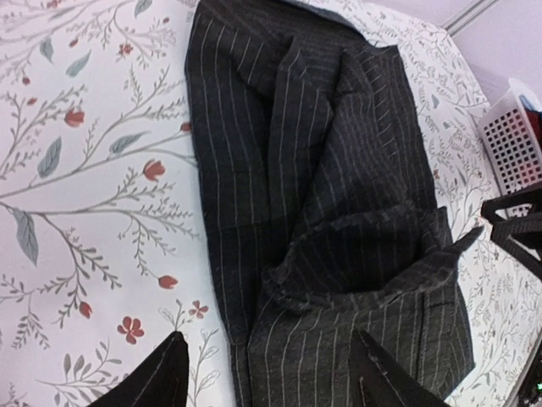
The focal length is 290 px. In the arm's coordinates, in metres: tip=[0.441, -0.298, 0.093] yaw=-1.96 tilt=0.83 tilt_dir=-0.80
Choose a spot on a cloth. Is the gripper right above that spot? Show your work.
Cloth: pixel (330, 245)
Where the gripper would land: (213, 318)
Error right in the image ≈ 0.069 m
Error up in the image ≈ 0.048 m
Image right, in the arm's axes = (cos(yaw), sin(yaw)) = (cos(-1.96), sin(-1.96)) = (-0.379, -0.925)
Image up, in the arm's axes = (-sin(yaw), cos(yaw)) = (0.925, -0.379)
Move = error right × image right + error up × image up = 0.069 × (-0.379, -0.925) + 0.048 × (0.925, -0.379) = (0.018, -0.082) m
New position = tip + move = (0.441, -0.298) + (0.018, -0.082) = (0.459, -0.380) m
Length of the move = √(0.018² + (-0.082)²) = 0.084 m
Lined up (within 0.02 m)? 0.084 ≥ 0.02, so no
